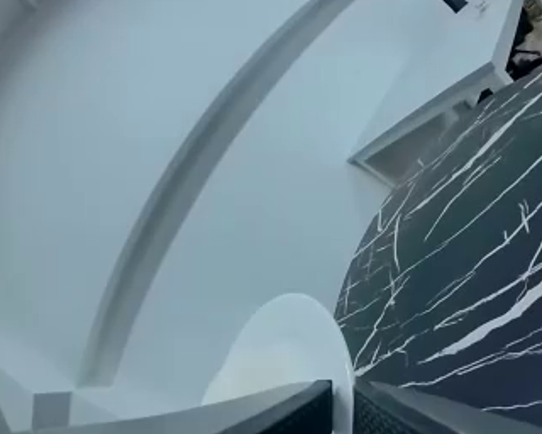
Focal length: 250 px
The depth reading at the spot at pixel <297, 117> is 141 cm.
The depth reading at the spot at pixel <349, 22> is 150 cm.
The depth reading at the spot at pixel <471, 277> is 27 cm.
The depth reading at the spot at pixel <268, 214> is 135 cm.
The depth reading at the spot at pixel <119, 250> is 118 cm.
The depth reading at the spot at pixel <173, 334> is 124 cm.
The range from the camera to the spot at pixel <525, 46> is 113 cm.
